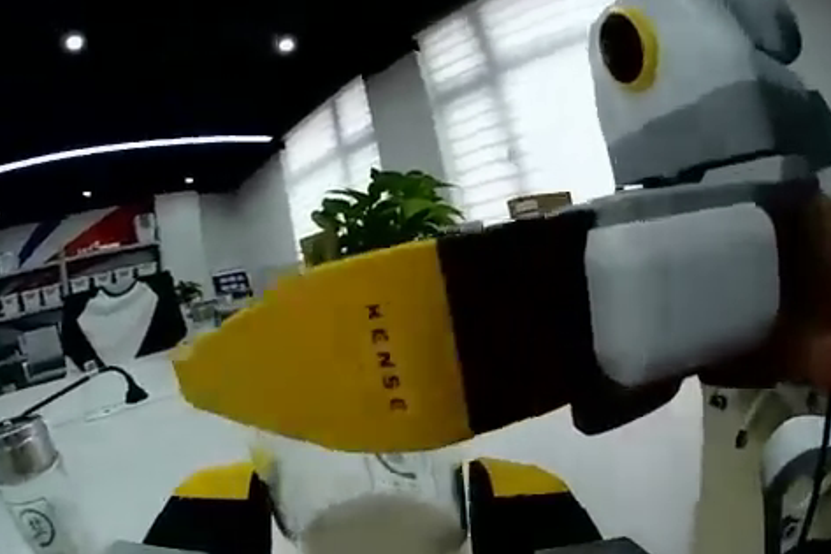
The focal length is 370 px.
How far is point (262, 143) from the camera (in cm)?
449.4
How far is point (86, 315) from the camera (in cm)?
98.3
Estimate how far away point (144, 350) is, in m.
1.01
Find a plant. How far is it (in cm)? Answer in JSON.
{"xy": [403, 208], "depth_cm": 83.5}
